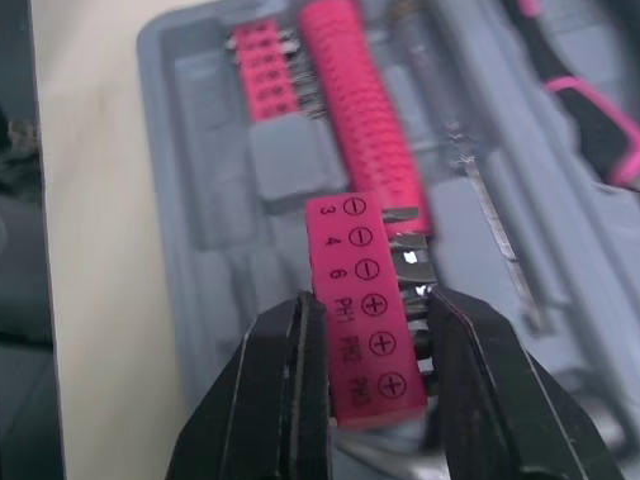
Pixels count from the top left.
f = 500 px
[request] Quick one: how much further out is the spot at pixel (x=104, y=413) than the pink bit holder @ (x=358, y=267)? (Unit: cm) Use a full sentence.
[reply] The depth of the spot at pixel (x=104, y=413) exceeds that of the pink bit holder @ (x=358, y=267) by 6.4 centimetres.
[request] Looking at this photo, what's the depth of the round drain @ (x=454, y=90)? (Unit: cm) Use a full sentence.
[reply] I can't answer that: there isn't a round drain in the photo.
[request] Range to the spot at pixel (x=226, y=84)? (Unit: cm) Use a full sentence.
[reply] The distance from the camera to the spot at pixel (x=226, y=84) comes out to 20.1 centimetres.
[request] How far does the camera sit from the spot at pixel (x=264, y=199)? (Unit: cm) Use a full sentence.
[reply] In camera coordinates, the spot at pixel (x=264, y=199) has a depth of 16.7 centimetres.
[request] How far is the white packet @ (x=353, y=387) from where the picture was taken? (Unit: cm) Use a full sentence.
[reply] This image doesn't seem to have a white packet in it.
